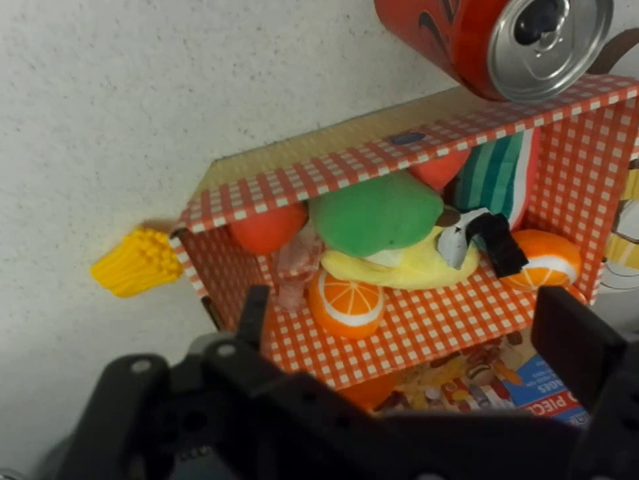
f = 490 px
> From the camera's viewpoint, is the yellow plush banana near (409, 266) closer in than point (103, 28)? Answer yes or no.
No
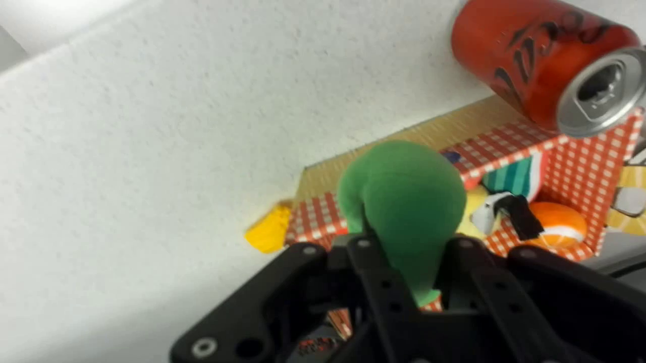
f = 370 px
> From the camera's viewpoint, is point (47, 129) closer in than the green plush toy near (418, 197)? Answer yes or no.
No
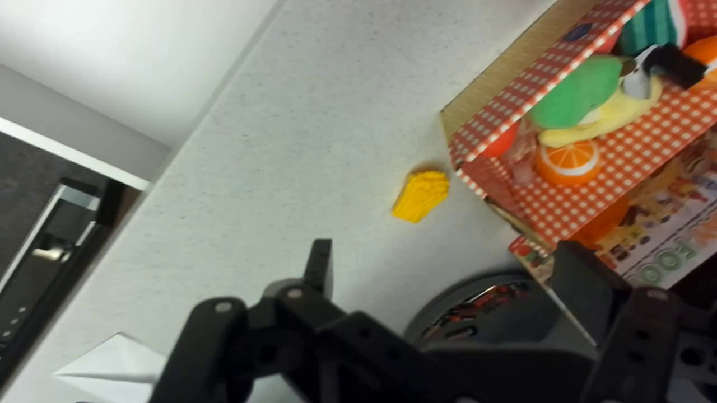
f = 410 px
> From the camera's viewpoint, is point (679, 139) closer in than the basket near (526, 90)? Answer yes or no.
No
